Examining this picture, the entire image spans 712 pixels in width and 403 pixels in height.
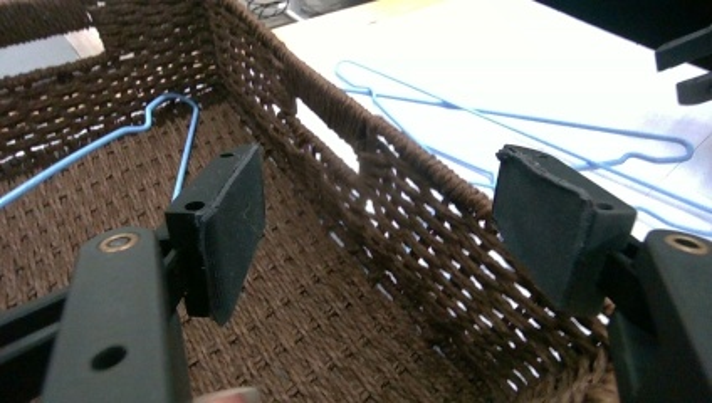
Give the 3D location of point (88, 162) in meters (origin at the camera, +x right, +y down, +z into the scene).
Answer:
(-0.226, -0.033, 0.305)

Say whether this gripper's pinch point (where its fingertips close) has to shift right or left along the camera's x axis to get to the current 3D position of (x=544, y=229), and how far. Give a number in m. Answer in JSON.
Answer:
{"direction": "right", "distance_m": 0.042}

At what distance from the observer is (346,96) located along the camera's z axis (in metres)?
0.203

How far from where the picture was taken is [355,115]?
0.198m

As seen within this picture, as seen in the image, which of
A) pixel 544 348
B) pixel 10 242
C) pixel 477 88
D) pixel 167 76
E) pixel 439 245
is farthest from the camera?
pixel 477 88

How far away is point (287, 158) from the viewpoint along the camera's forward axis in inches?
11.80

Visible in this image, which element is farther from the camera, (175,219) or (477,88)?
(477,88)

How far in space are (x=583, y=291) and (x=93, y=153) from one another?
36.5 cm

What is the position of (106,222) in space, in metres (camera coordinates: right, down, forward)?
(-0.185, 0.016, 0.268)

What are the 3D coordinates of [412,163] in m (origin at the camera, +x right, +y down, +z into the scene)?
(0.027, -0.018, 0.178)

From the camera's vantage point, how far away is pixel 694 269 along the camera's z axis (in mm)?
62

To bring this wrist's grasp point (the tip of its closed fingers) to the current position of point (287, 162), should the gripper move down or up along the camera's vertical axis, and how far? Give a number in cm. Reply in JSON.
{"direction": "up", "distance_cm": 2.8}

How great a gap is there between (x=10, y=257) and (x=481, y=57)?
1.659 ft

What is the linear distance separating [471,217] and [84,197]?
290 millimetres

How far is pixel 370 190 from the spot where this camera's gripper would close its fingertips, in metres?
0.108

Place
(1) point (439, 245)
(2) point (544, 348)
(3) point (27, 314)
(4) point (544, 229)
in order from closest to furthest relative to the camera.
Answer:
(3) point (27, 314) → (4) point (544, 229) → (2) point (544, 348) → (1) point (439, 245)

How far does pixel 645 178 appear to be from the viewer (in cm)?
33.6

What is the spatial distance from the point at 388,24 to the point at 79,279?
0.533 meters

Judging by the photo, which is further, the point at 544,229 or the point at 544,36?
the point at 544,36

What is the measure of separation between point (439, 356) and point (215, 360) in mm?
132

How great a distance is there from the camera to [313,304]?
0.775 feet

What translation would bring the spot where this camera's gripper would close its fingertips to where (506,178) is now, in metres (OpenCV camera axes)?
(0.039, -0.002, -0.002)

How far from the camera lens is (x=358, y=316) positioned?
0.232 meters

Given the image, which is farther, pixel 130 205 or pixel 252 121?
pixel 252 121

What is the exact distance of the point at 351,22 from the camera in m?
0.552

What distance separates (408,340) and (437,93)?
0.285 metres

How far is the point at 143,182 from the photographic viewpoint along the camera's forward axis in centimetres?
29.6
